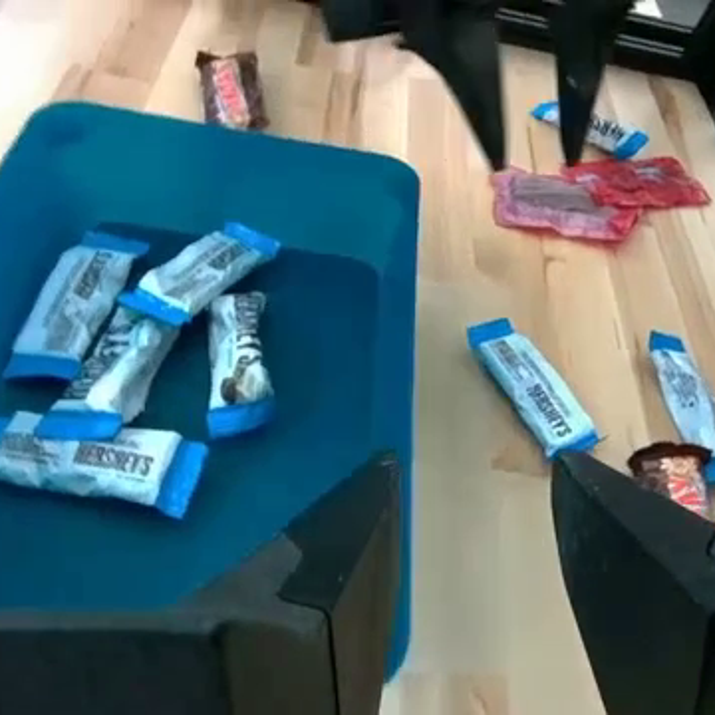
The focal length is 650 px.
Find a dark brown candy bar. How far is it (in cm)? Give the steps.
Position in the image: (227, 72)
Edges: (203, 94), (260, 86)
Apparent span = sqrt((260 - 203)^2 + (94 - 86)^2) = 58 px
Physical span: about 3.8 cm
Distance = focal length * physical span / apparent span = 650 * 3.8 / 58 = 42.6 cm
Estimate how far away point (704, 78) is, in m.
0.590
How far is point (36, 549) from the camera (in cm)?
24.9
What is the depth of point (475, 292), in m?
0.381
